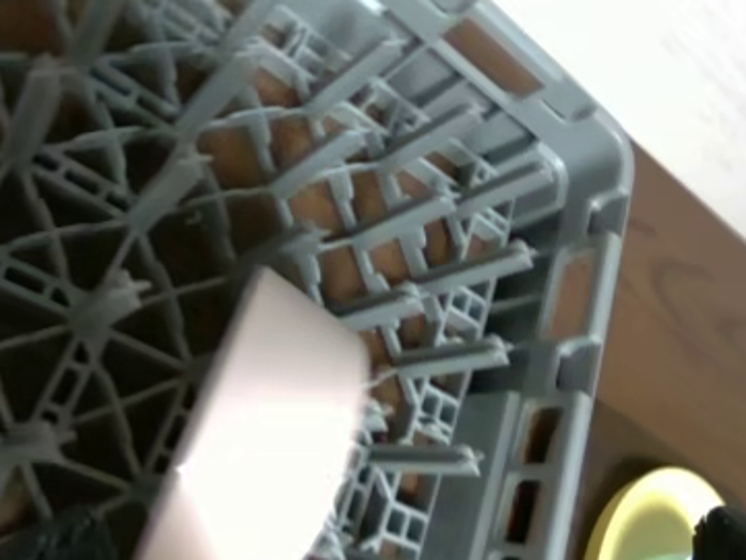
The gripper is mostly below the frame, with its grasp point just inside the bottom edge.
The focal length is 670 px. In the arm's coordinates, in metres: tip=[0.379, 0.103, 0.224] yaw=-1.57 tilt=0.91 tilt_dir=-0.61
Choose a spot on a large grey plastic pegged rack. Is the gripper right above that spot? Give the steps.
Large grey plastic pegged rack: pixel (323, 40)
Where the gripper would land: (143, 507)
Error right in the image ≈ 0.099 m
Error up in the image ≈ 0.245 m
Image right, in the arm's axes = (cos(yaw), sin(yaw)) = (cos(-1.57), sin(-1.57)) = (0.001, -1.000)
Image up, in the arm's axes = (-sin(yaw), cos(yaw)) = (1.000, 0.001)
Move = error right × image right + error up × image up = 0.099 × (0.001, -1.000) + 0.245 × (1.000, 0.001) = (0.245, -0.099) m
Target = tip + move = (0.379, 0.103) + (0.245, -0.099) = (0.624, 0.004) m
Distance to move = √(0.245² + (-0.099)²) = 0.264 m
Lined up (within 0.02 m)? 0.264 ≥ 0.02, so no
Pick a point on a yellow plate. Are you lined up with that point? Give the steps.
Yellow plate: pixel (654, 511)
Where the gripper would land: (143, 507)
Error right in the image ≈ 0.393 m
Error up in the image ≈ -0.013 m
Image right, in the arm's axes = (cos(yaw), sin(yaw)) = (cos(-1.57), sin(-1.57)) = (0.001, -1.000)
Image up, in the arm's axes = (-sin(yaw), cos(yaw)) = (1.000, 0.001)
Move = error right × image right + error up × image up = 0.393 × (0.001, -1.000) + (-0.013) × (1.000, 0.001) = (-0.013, -0.393) m
Target = tip + move = (0.379, 0.103) + (-0.013, -0.393) = (0.366, -0.290) m
Distance to move = √((-0.013)² + (-0.393)²) = 0.393 m
Lined up (within 0.02 m)? 0.393 ≥ 0.02, so no
